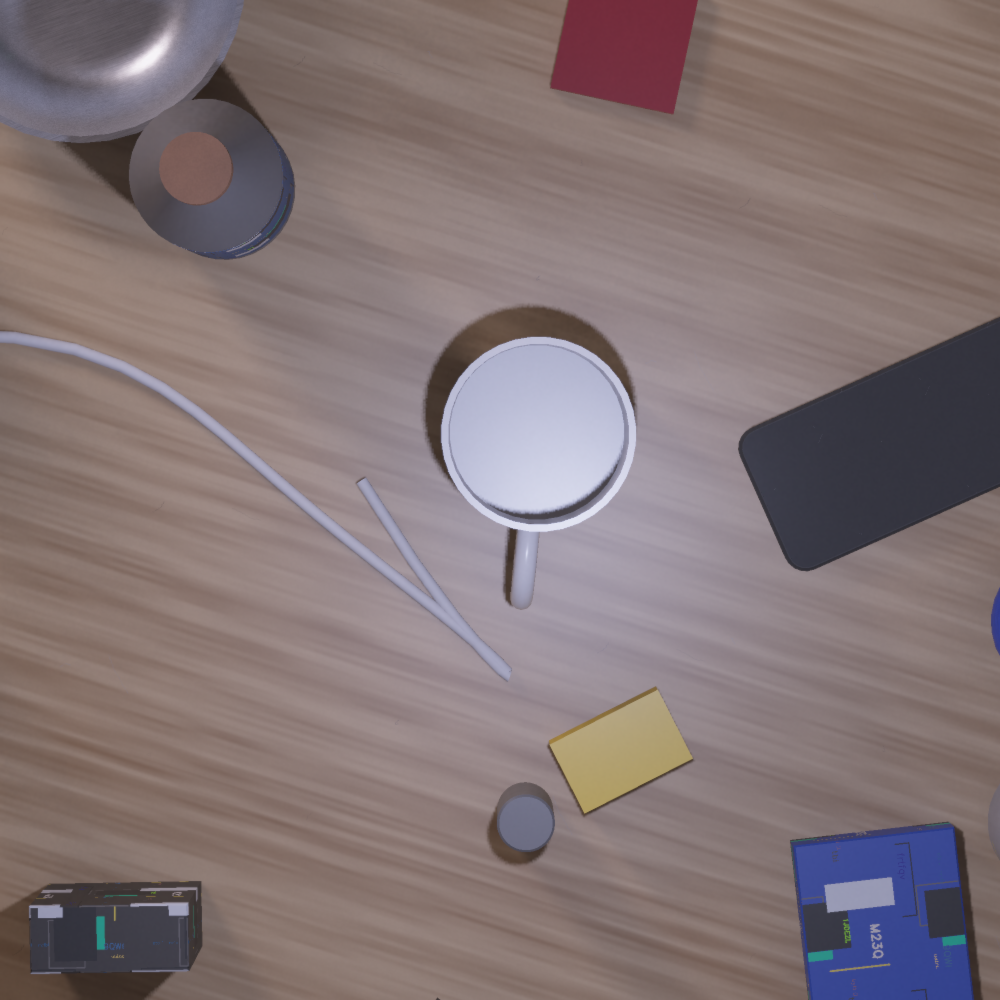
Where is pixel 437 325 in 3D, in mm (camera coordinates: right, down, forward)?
(-29, -80, 2020)

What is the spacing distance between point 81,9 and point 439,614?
0.321m

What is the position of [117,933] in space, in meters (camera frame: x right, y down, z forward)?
(-0.168, 0.191, 1.938)

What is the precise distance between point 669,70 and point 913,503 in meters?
0.227

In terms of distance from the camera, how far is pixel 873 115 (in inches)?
79.43

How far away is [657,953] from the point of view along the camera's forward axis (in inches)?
79.83

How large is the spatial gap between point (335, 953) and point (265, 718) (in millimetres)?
113

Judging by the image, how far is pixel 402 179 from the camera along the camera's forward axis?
201.8cm

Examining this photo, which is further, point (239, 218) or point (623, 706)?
point (623, 706)

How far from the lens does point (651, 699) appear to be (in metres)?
2.000

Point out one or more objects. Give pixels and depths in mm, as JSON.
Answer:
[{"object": "box", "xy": [116, 927], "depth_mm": 1938}, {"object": "cylinder", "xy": [525, 817], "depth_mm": 1964}]

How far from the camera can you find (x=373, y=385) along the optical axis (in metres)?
2.021

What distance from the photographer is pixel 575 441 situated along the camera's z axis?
2.017 metres

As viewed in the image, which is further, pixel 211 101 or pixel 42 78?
pixel 42 78

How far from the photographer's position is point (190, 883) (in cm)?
201.6

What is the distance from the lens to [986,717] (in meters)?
2.025

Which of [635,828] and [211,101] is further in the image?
[635,828]

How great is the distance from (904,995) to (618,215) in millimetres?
379
